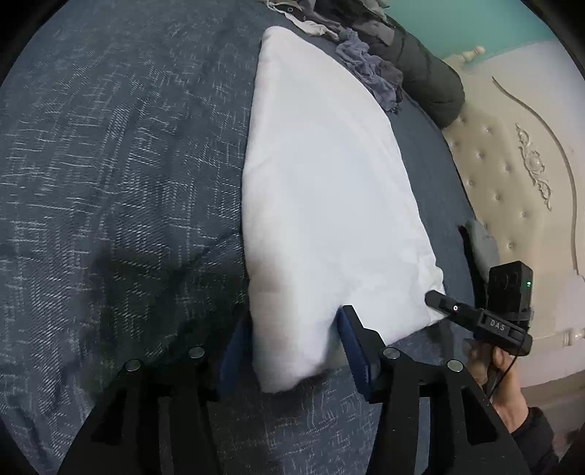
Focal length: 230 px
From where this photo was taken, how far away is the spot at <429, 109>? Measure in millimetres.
676
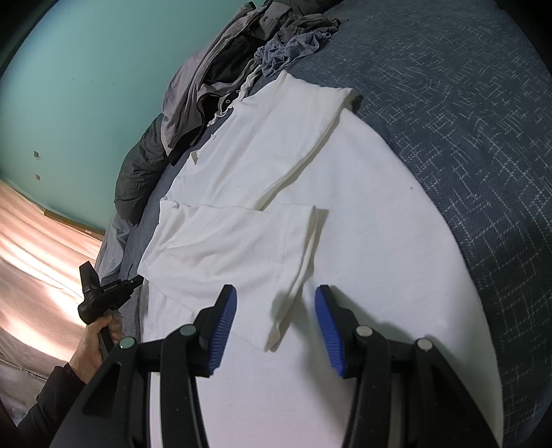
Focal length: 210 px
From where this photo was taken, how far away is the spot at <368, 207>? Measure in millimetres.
113
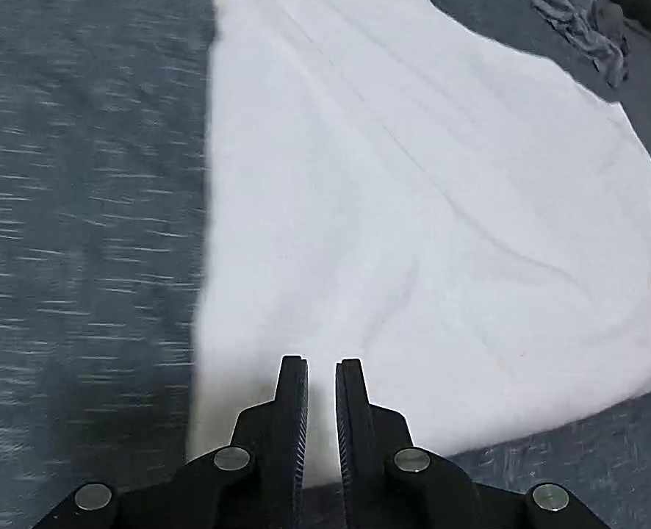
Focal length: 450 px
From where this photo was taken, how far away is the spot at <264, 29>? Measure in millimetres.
235
